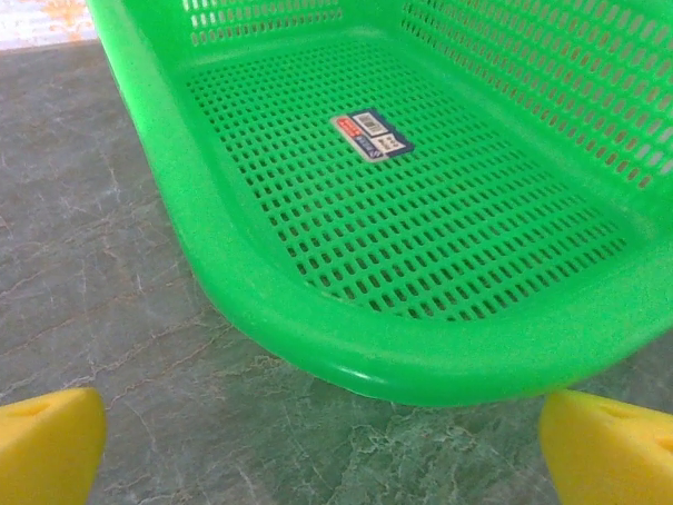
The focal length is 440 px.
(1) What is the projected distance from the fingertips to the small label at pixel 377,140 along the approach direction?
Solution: 0.209 meters.
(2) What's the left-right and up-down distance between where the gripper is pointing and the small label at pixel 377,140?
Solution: Right: 0.035 meters and up: 0.013 meters.
